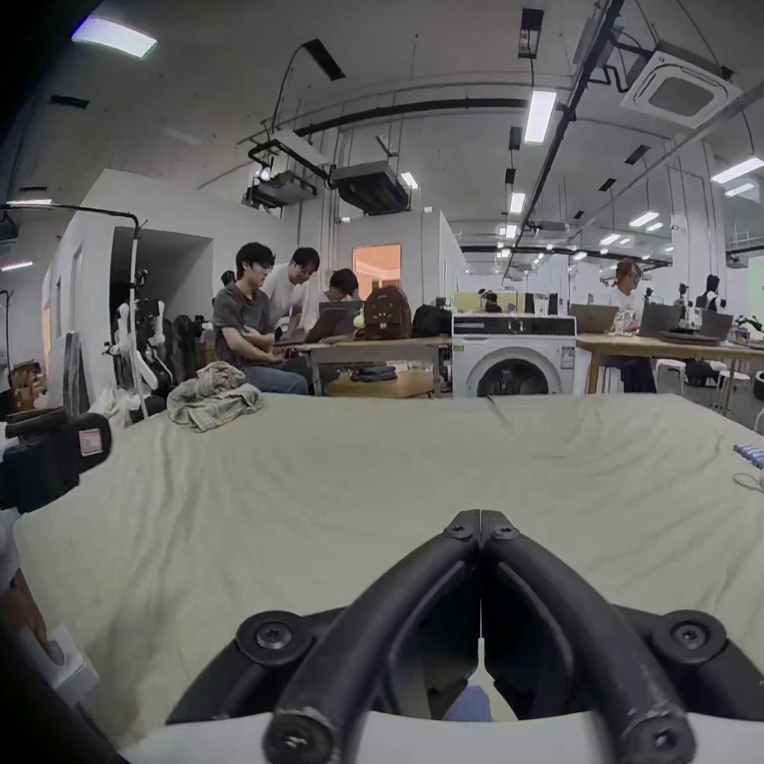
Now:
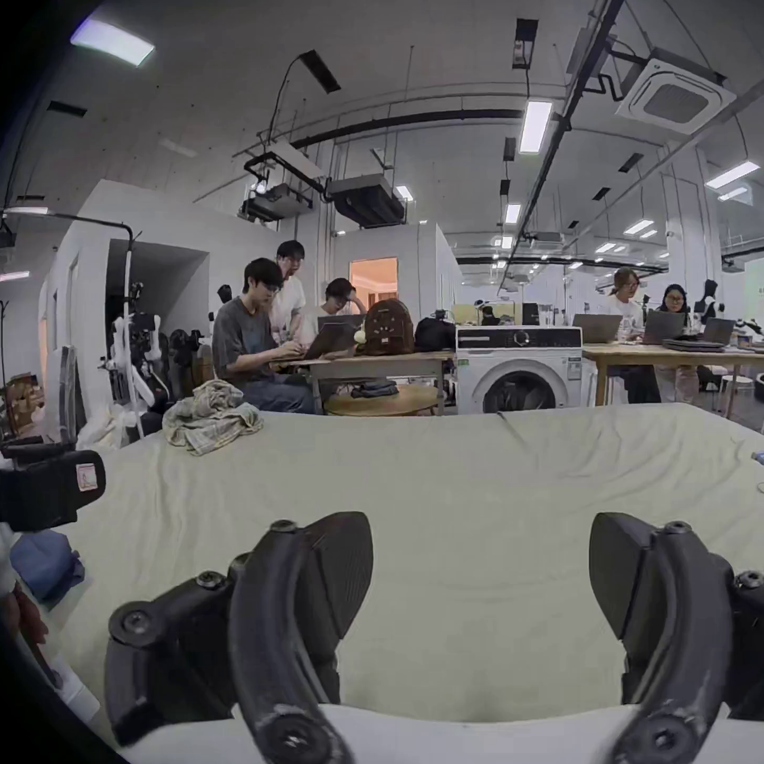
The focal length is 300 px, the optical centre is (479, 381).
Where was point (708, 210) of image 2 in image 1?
[714, 205]
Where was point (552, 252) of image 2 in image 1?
[557, 243]
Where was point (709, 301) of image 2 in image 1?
[711, 296]
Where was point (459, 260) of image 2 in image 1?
[464, 248]
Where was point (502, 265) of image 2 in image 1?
[506, 254]
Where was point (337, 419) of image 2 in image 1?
[334, 400]
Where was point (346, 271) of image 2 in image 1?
[350, 258]
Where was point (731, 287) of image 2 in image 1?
[734, 283]
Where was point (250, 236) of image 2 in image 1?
[255, 222]
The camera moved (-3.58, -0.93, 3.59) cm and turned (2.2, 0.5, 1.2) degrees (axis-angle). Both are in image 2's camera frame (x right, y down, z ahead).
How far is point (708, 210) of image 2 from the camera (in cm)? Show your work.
Same point in image 1: (714, 205)
Lens distortion: too large to triangulate
Estimated depth: about 452.4 cm
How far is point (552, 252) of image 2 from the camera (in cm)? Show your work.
Same point in image 1: (557, 243)
Lens distortion: too large to triangulate
Estimated depth: about 794.0 cm
